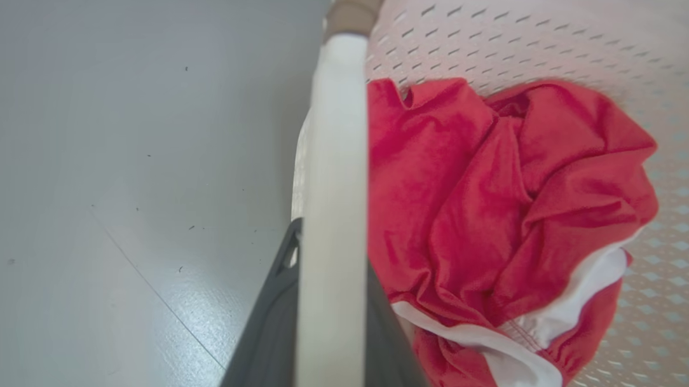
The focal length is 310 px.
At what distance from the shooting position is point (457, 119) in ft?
0.629

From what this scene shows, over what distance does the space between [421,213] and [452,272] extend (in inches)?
1.54

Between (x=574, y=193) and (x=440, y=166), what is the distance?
2.95 inches

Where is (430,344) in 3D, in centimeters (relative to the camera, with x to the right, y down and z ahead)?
(4.9, 8.7, 18.3)

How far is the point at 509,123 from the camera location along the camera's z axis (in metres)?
0.190

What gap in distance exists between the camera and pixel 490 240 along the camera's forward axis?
188 millimetres

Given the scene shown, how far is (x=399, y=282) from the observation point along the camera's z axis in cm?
18.2

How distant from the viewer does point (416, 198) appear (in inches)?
7.49

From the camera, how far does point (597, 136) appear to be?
191mm

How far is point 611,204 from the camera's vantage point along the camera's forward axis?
0.582 feet

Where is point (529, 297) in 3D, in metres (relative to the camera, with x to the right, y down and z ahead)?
(0.104, 0.059, 0.180)

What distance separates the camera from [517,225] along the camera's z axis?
7.55 inches

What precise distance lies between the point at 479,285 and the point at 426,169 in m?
0.075

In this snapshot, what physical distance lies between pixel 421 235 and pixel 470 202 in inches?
1.36
